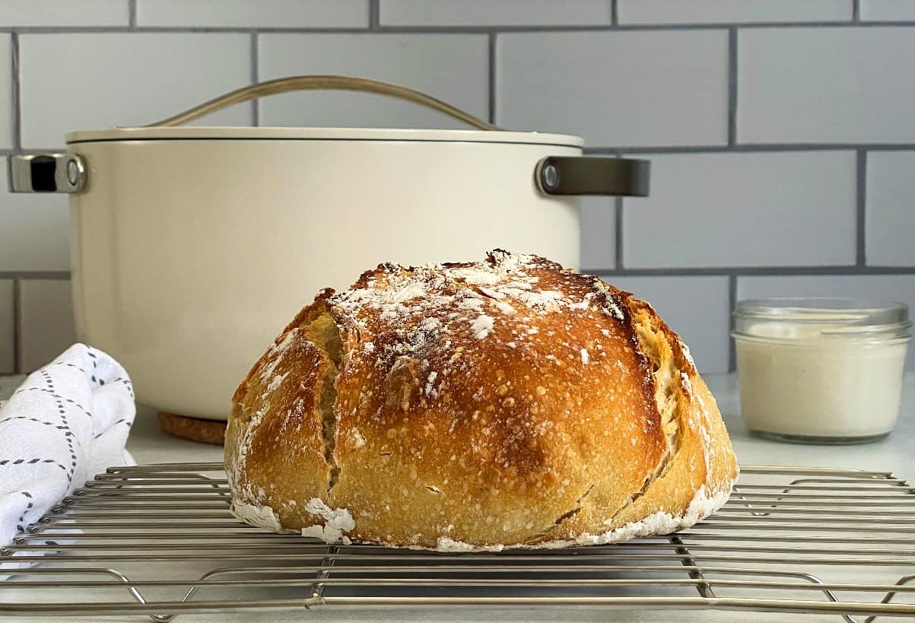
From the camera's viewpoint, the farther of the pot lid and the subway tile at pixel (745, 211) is the subway tile.
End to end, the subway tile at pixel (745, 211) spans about 15.5 cm.
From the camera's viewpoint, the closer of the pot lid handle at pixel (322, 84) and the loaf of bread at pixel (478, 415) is the loaf of bread.
